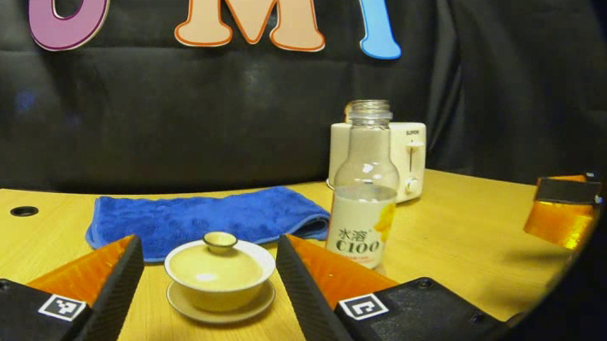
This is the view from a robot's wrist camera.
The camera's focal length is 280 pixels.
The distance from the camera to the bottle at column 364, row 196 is 232 millimetres.
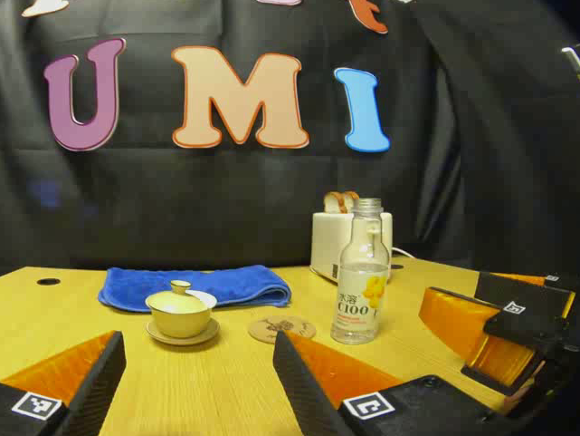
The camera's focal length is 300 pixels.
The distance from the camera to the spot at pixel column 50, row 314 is 300 millimetres.
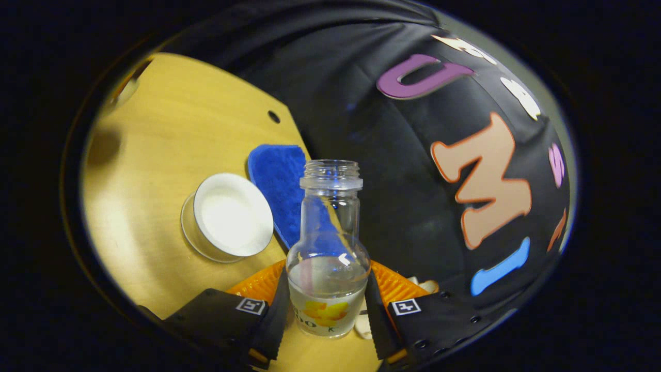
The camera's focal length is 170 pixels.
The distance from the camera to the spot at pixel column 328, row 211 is 94 millimetres.
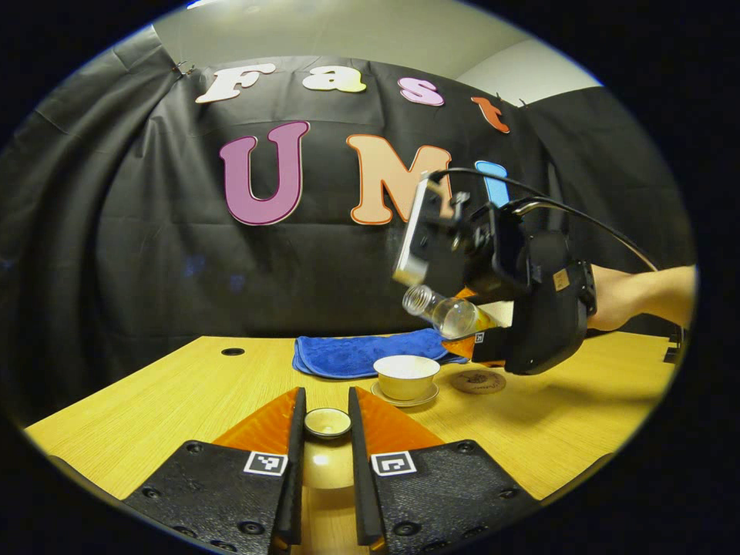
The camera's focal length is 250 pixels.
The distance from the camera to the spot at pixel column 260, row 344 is 548 millimetres.
